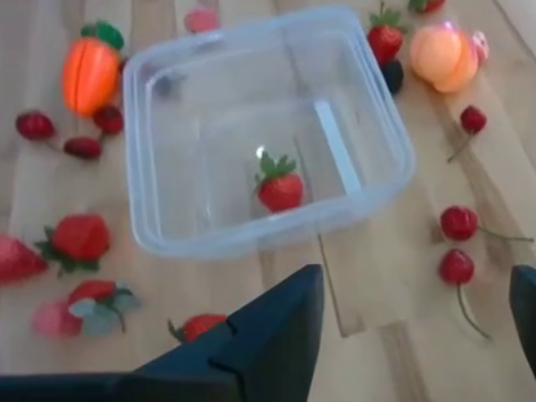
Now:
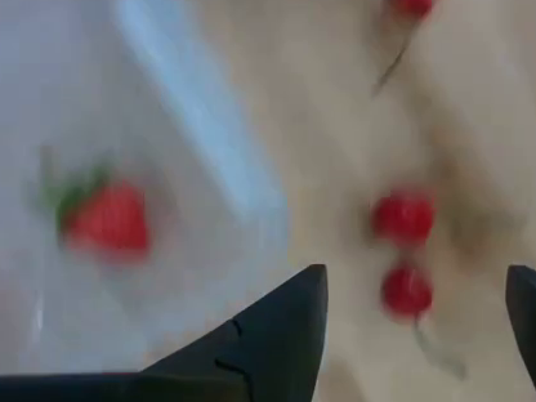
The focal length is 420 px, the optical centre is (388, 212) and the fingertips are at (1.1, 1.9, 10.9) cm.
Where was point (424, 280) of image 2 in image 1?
[468, 259]
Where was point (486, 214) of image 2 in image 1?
[508, 235]
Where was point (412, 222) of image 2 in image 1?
[463, 223]
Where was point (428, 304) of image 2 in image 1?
[469, 279]
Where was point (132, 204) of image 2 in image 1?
[299, 182]
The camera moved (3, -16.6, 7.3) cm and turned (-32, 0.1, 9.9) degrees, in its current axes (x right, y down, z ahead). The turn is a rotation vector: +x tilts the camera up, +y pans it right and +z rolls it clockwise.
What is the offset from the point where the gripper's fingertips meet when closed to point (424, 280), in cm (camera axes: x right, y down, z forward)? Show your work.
Match in image 1: (468, 259)
Lens distortion: small
Without the rotation = (468, 259) rotated by (32, -0.1, -9.9) degrees = (462, -5)
Shift in y = -5 − 280 = -285 px
Pixels from centre = -5 − 212 = -217 px
Depth = (focal length × move down − pixels from centre × move ahead) ÷ shift = (420 × (-16.6) − (-217) × 7.3) ÷ (-285) = (-6972 − (-1584.1)) ÷ (-285) = -5387.9 ÷ (-285) = 18.9 cm
Right of the camera = (x − centre x) × depth ÷ focal length = (424 − 388) × 18.9 ÷ 420 = 1.6 cm
Down from the camera = (y − centre y) × depth ÷ focal length = (280 − 212) × 18.9 ÷ 420 = 3.1 cm
From the fingertips = (right, down, depth) − fingertips = (1.6, 3.1, 18.9) − (1.1, 1.9, 10.9) = (0.5, 1.2, 8.0) cm
Between the fingers? no
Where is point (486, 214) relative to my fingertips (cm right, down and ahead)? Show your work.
Match in image 1: (508, 235)
Lens distortion: small
Without the rotation = (508, 235) rotated by (32, -0.1, -9.9) degrees = (506, -45)
Shift in y = -45 − 214 = -259 px
Pixels from centre = -45 − 212 = -257 px
Depth = (focal length × move down − pixels from centre × move ahead) ÷ shift = (420 × (-16.6) − (-257) × 7.3) ÷ (-259) = (-6972 − (-1876.1)) ÷ (-259) = -5095.9 ÷ (-259) = 19.7 cm
Right of the camera = (x − centre x) × depth ÷ focal length = (486 − 388) × 19.7 ÷ 420 = 4.6 cm
Down from the camera = (y − centre y) × depth ÷ focal length = (214 − 212) × 19.7 ÷ 420 = 0.1 cm
From the fingertips = (right, down, depth) − fingertips = (4.6, 0.1, 19.7) − (1.1, 1.9, 10.9) = (3.5, -1.8, 8.8) cm
Between the fingers? no
